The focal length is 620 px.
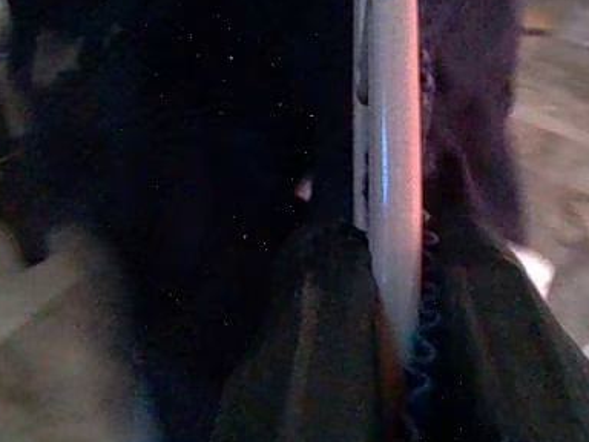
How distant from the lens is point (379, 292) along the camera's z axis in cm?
7.0

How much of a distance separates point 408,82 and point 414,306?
2.6 centimetres

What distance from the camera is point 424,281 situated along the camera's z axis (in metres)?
0.072

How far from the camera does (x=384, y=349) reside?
6.9cm

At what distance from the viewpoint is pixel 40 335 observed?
3.220ft

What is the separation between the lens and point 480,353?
2.43 inches

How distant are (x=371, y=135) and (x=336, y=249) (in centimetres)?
1.4

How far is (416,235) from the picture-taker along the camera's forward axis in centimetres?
7.2

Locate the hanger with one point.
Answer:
[393,111]

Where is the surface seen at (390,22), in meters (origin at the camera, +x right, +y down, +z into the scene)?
(0.011, -0.024, 0.073)

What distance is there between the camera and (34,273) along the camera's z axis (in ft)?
3.498

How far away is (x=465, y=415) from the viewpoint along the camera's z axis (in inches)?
2.41

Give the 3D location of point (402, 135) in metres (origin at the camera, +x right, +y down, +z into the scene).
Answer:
(0.013, -0.010, 0.073)
